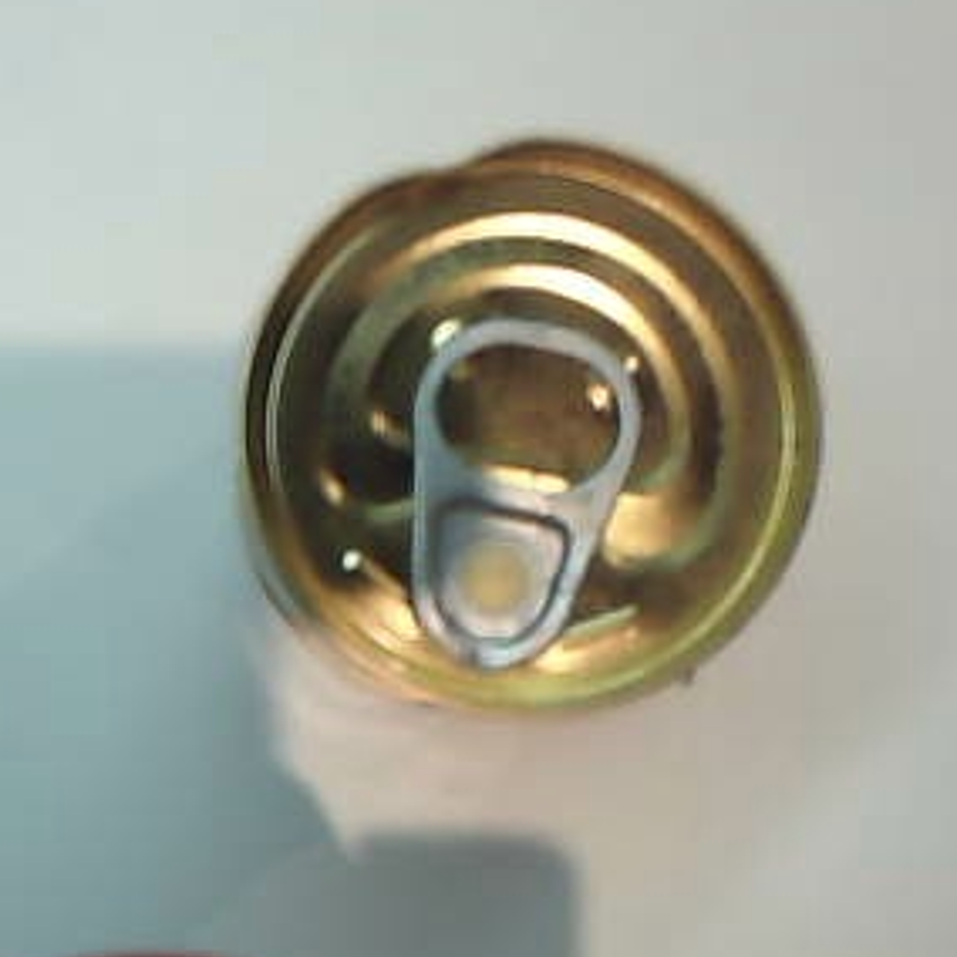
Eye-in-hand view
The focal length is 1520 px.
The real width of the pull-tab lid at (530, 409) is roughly 5.1 cm.
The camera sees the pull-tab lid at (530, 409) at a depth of 14.1 cm.
